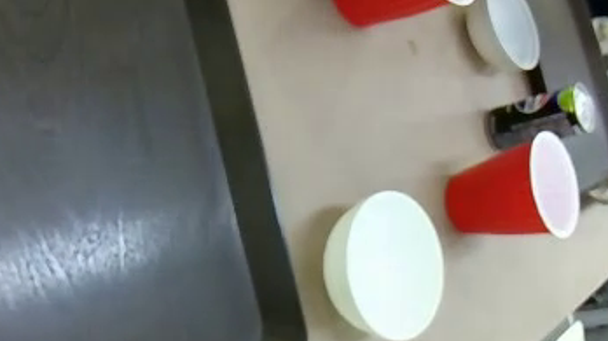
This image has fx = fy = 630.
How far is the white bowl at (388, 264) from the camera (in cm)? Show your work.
Real span ≈ 10.9 cm
Opposite edges: (382, 191), (382, 338)
Apparent span = 338 - 191 = 147 px
Distance = focal length * real span / apparent span = 630 * 10.9 / 147 = 46.7 cm
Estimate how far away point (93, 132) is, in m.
0.38
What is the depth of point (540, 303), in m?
0.71
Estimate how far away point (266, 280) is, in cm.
43.3
